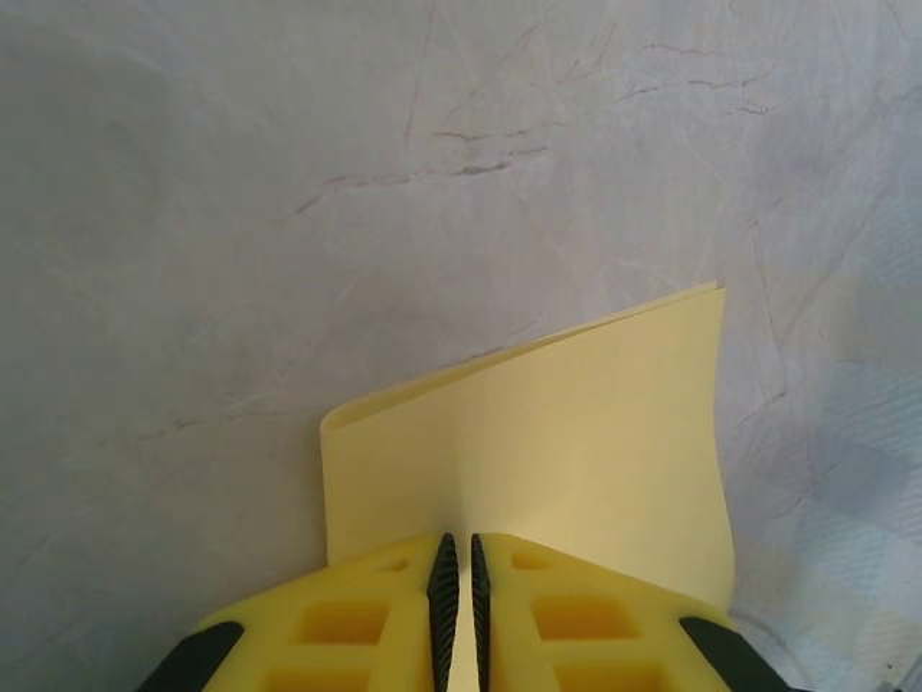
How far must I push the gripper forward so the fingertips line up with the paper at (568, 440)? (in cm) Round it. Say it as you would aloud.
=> two centimetres
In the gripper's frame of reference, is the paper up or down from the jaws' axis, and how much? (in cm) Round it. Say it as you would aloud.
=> one centimetre up
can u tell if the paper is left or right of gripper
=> right
